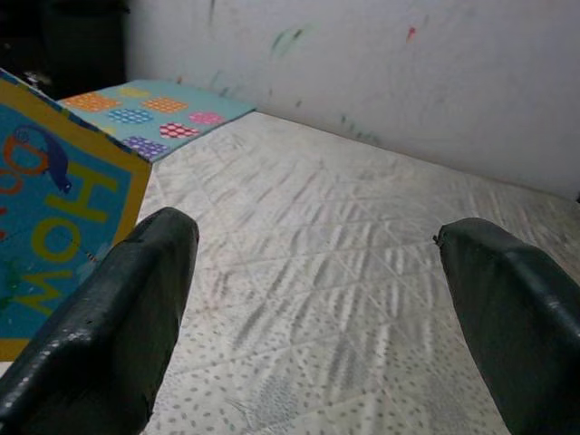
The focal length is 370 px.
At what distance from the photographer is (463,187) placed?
1151mm

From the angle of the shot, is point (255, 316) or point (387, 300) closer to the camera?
point (255, 316)

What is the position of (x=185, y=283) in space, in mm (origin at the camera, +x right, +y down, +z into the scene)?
(-26, 17, 90)

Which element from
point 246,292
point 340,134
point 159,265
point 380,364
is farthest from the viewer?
point 340,134

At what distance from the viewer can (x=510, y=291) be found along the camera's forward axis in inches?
2.83

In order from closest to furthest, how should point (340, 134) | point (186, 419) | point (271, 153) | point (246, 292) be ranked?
point (186, 419) < point (246, 292) < point (271, 153) < point (340, 134)

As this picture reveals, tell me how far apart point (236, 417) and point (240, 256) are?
0.303m

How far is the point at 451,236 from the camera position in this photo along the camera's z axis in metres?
0.097

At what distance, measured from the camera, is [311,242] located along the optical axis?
0.773m

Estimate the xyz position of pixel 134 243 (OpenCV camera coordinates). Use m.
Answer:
(-0.032, 0.006, 0.074)

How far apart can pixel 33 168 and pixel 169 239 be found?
0.217 meters

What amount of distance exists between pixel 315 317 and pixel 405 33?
3.300ft

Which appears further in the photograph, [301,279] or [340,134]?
[340,134]

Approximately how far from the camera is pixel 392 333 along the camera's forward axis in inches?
23.74

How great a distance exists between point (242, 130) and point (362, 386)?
0.934 metres

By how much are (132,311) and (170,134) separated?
1136 mm

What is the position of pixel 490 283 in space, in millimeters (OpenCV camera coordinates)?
(42, 15, 79)

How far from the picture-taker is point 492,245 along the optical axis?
8.0 cm

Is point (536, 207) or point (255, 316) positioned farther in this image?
point (536, 207)

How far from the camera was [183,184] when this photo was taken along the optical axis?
34.89 inches

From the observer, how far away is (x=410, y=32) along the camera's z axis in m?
1.184

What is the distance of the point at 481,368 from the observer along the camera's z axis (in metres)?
0.083

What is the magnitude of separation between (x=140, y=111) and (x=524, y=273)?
4.339 ft
